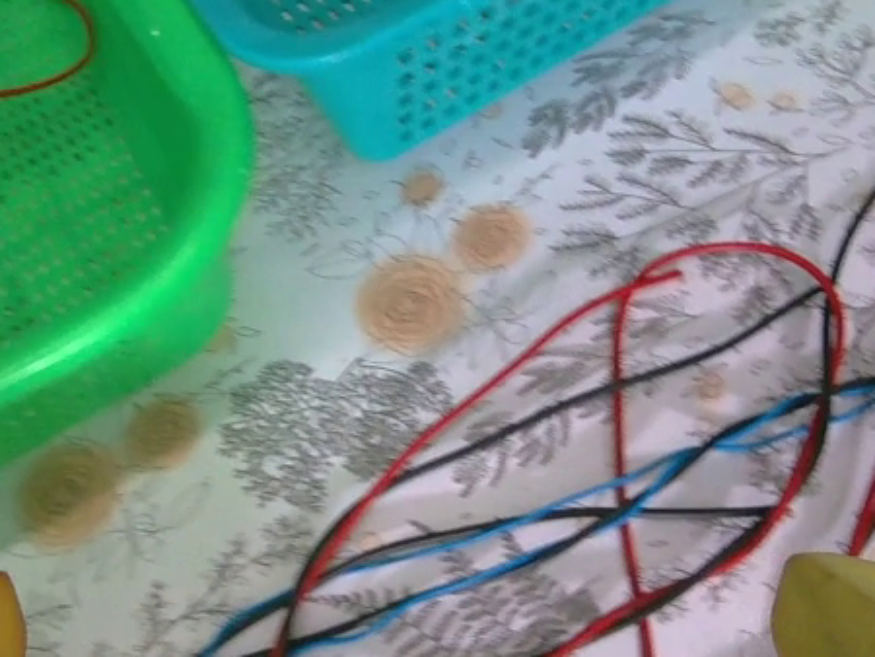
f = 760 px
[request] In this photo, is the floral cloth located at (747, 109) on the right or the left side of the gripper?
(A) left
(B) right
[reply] (B) right
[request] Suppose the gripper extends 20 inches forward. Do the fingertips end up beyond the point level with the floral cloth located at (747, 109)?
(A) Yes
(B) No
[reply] (A) Yes
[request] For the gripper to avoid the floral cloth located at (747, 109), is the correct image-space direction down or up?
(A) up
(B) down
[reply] (B) down
